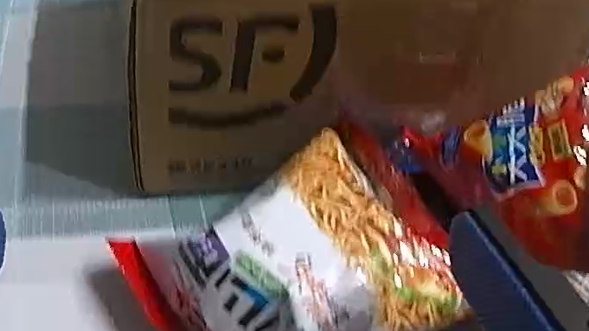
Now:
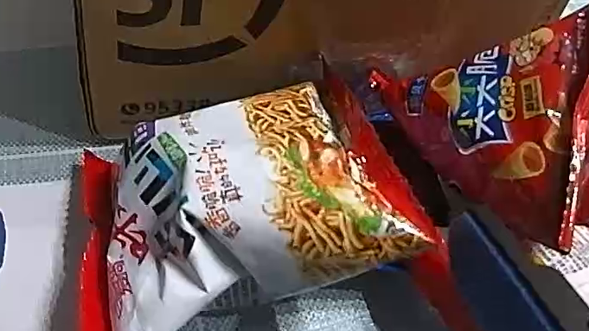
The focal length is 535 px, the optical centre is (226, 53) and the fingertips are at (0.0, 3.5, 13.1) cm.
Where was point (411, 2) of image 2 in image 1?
[445, 64]
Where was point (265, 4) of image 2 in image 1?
[309, 71]
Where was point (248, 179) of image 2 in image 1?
[293, 243]
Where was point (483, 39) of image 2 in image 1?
[510, 92]
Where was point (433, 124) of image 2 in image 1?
[468, 173]
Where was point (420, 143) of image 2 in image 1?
[456, 192]
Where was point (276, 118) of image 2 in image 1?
[317, 183]
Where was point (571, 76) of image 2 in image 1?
out of view
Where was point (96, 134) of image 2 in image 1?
[143, 189]
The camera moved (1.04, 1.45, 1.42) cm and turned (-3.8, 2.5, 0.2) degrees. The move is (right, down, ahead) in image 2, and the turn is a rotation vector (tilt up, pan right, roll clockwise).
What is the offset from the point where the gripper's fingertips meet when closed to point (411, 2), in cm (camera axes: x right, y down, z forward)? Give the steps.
In image 1: (445, 64)
Lens distortion: too large to triangulate
Estimated depth: about 25.0 cm
Right of the camera: about 9.0 cm
Down from the camera: about -2.5 cm
Offset = (right, down, depth) - fingertips = (9.0, -2.5, 25.0) - (0.0, 3.5, 13.1) = (9.0, -6.0, 11.9) cm
Between the fingers? no
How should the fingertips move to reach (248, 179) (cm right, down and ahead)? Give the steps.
In image 1: (293, 243)
Lens distortion: too large to triangulate
Estimated depth: about 18.9 cm
Right of the camera: about 0.8 cm
Down from the camera: about 4.6 cm
Offset = (right, down, depth) - fingertips = (0.8, 4.6, 18.9) - (0.0, 3.5, 13.1) = (0.8, 1.1, 5.8) cm
Between the fingers? no
